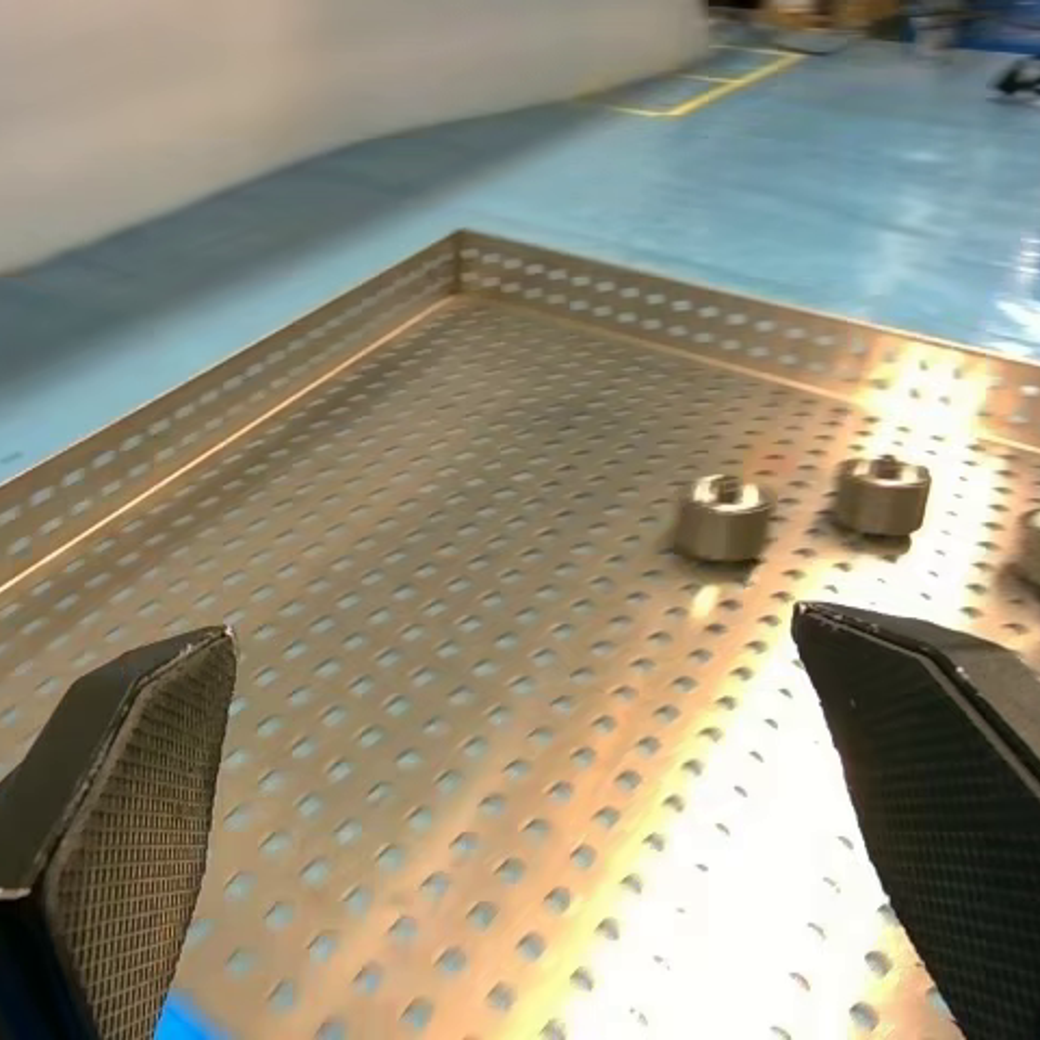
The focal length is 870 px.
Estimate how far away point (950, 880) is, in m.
0.074
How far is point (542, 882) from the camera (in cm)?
24.3
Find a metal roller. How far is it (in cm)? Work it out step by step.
Position in the image: (722, 525)
Endpoints: (680, 511), (765, 528)
Size in pixels = √((765 − 680)² + (528 − 511)²) = 87 px
Actual size ≈ 3.2 cm
Distance from the camera = focal length × actual size / size in pixels = 870 × 3.2 / 87 = 32.0 cm
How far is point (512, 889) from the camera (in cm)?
24.2
